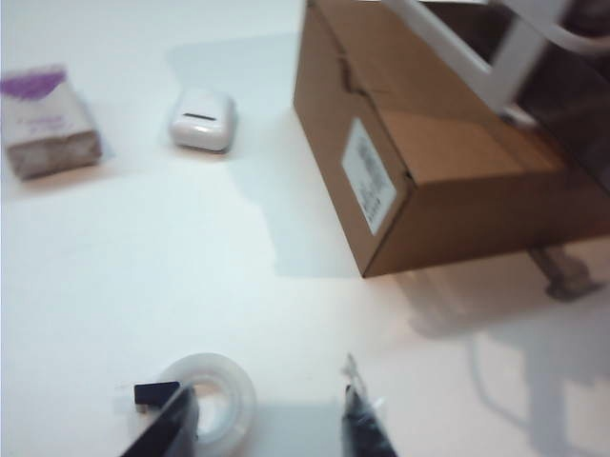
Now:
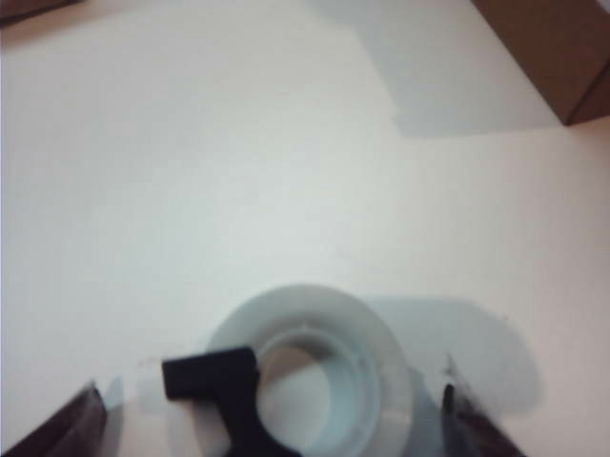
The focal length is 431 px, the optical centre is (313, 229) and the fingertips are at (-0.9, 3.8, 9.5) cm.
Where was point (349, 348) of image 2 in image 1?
[226, 387]
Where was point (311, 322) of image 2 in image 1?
[209, 372]
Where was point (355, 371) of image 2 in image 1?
[227, 399]
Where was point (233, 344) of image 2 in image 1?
[169, 380]
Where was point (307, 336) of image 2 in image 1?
[207, 379]
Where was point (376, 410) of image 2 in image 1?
[234, 417]
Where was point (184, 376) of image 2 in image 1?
[145, 392]
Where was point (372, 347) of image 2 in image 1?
[238, 387]
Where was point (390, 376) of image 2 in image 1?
[244, 402]
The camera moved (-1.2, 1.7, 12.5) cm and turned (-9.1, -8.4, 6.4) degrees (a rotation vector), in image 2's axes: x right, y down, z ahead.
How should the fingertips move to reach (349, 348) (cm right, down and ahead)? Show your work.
In image 1: (226, 387)
Lens distortion: small
Without the rotation = (226, 387) rotated by (9.1, 8.4, -6.4) degrees = (306, 316)
Shift in x = 306 − 349 = -43 px
Pixels from centre = 306 − 313 = -7 px
Depth = (focal length × move right − pixels from centre × move ahead) ÷ shift = (431 × (-1.2) − (-7) × 12.5) ÷ (-43) = (-517.2 − (-87.5)) ÷ (-43) = -429.7 ÷ (-43) = 10.0 cm
Right of the camera = (x − centre x) × depth ÷ focal length = (349 − 313) × 10.0 ÷ 431 = 0.8 cm
Down from the camera = (y − centre y) × depth ÷ focal length = (348 − 229) × 10.0 ÷ 431 = 2.8 cm
From the fingertips = (right, down, depth) − fingertips = (0.8, 2.8, 10.0) − (-0.9, 3.8, 9.5) = (1.7, -1.0, 0.5) cm
Between the fingers? maybe
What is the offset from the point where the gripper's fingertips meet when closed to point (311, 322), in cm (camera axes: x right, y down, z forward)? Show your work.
In image 1: (209, 372)
Lens distortion: small, but the parallax is too slight for a reliable depth
Estimated depth ≈ 10.8 cm
Right of the camera = (x − centre x) × depth ÷ focal length = (311 − 313) × 10.8 ÷ 431 = -0.1 cm
Down from the camera = (y − centre y) × depth ÷ focal length = (322 − 229) × 10.8 ÷ 431 = 2.3 cm
From the fingertips = (right, down, depth) − fingertips = (-0.1, 2.3, 10.8) − (-0.9, 3.8, 9.5) = (0.8, -1.5, 1.3) cm
Between the fingers? no
